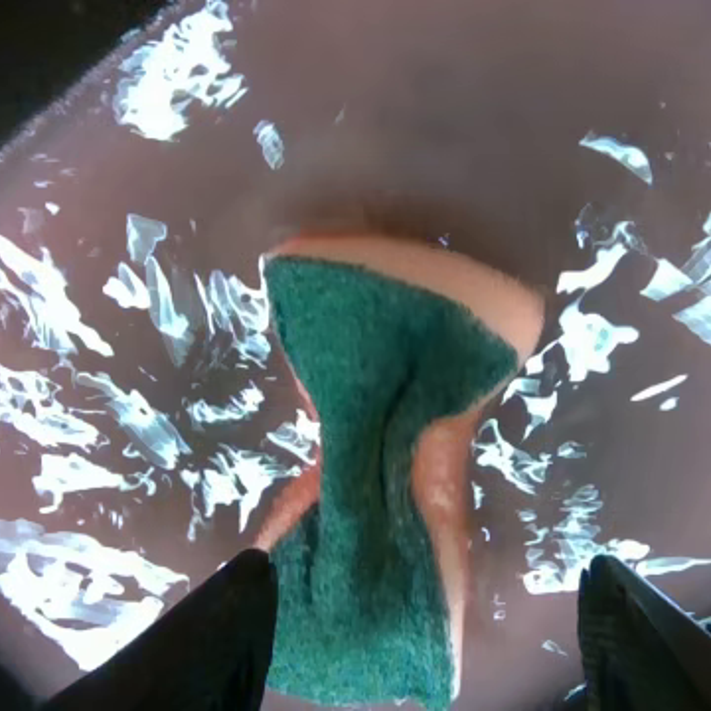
Report the distance the green sponge @ <397, 358> lies ahead of the fingertips along the gripper's heading. No need to be exact.
1 inch

